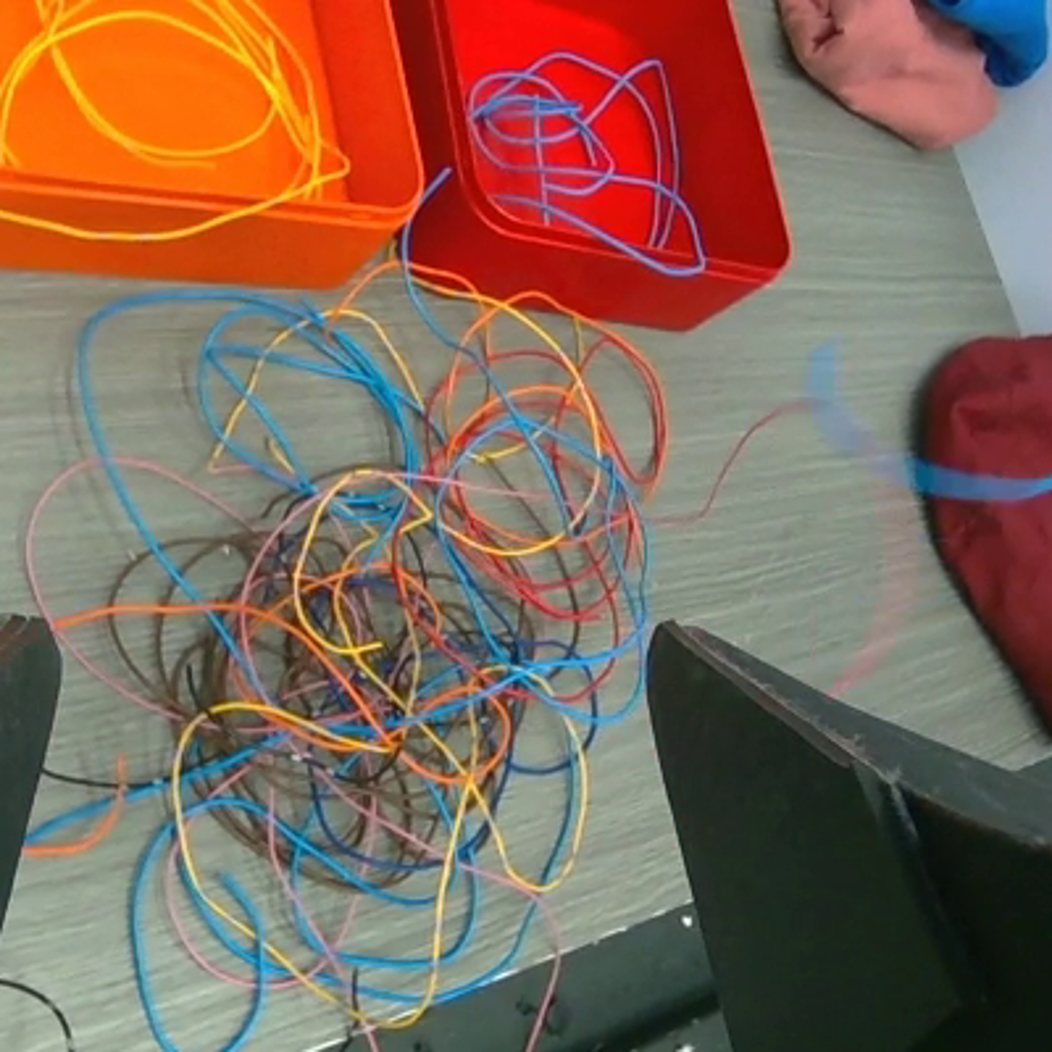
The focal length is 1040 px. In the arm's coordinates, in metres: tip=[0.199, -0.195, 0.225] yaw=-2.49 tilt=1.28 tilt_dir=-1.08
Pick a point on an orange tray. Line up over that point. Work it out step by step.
Orange tray: pixel (164, 85)
Where the gripper would land: (41, 795)
Offset right in the image ≈ 0.015 m
Offset up in the image ≈ 0.275 m
Image right, in the arm's axes = (cos(yaw), sin(yaw)) = (cos(-2.49), sin(-2.49)) = (-0.795, -0.606)
Image up, in the arm's axes = (-sin(yaw), cos(yaw)) = (0.606, -0.795)
Move = offset right * image right + offset up * image up = 0.015 * (-0.795, -0.606) + 0.275 * (0.606, -0.795) = (0.155, -0.228) m
New position = tip + move = (0.199, -0.195) + (0.155, -0.228) = (0.354, -0.423) m
Length of the move = sqrt(0.155^2 + (-0.228)^2) = 0.276 m
Already lined up (within 0.02 m)? 0.276 >= 0.02, so no
